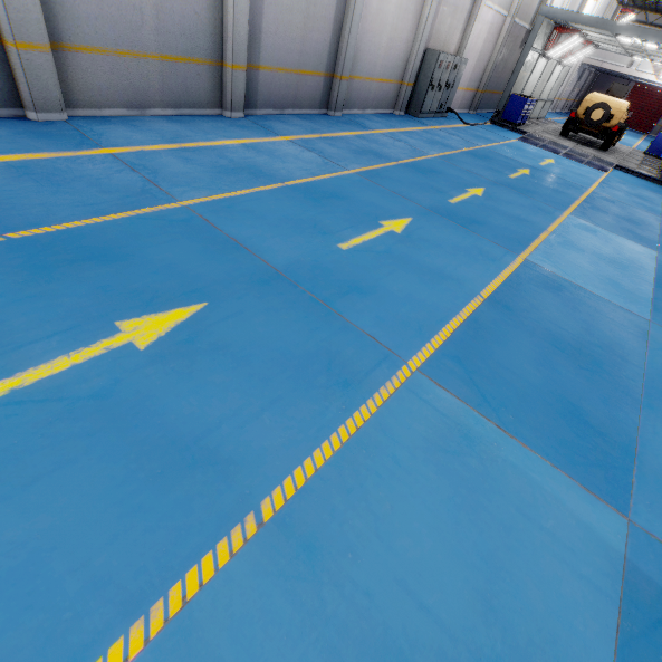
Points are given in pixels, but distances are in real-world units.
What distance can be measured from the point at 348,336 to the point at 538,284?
3.66m

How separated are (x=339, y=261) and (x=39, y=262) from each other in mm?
3250

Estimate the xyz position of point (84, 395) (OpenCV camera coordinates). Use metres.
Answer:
(-1.79, 0.47, 2.62)

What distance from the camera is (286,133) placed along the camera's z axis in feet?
28.7

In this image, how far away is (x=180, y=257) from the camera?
410cm

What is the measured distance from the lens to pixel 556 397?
3683 millimetres

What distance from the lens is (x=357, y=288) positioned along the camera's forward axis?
14.4ft

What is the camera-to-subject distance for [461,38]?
1478cm

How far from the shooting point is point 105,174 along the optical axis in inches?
204

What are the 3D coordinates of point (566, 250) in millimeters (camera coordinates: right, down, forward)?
(4588, -1566, 6897)

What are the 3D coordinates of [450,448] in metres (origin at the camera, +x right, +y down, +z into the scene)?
(0.99, 0.97, 2.95)

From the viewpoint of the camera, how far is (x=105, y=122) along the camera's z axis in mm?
6724

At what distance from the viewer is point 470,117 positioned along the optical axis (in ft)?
58.6

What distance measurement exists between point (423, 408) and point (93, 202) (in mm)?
4711

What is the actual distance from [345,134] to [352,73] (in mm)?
2986

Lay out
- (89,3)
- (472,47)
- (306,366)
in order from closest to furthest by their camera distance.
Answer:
(306,366) < (89,3) < (472,47)

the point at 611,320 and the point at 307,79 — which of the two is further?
the point at 307,79

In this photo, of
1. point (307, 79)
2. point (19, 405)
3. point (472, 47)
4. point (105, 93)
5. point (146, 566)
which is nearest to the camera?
point (146, 566)

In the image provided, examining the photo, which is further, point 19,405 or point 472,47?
point 472,47

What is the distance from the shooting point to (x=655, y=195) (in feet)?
42.8

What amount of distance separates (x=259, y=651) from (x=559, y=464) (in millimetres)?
2678

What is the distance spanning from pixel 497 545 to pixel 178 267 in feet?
12.7

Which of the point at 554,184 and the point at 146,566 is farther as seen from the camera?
the point at 554,184
